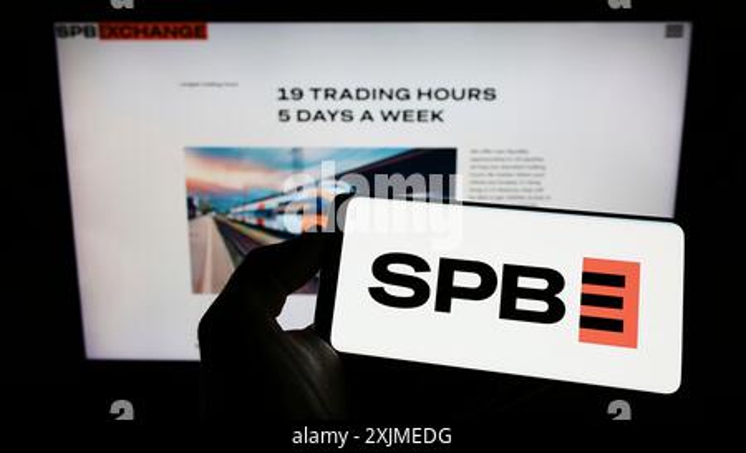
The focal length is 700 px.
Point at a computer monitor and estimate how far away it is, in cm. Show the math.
Location: (324, 121)
Endpoints: (70, 186), (682, 82)
Size in the image = sqrt((682 - 70)**2 + (186 - 82)**2) = 621 px
True size ~ 53.0 cm
Depth = focal length * true size / size in the image = 700 * 53.0 / 621 = 59.7 cm
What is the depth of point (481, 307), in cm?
41.4
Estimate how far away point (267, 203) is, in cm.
61.4
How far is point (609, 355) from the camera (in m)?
0.412
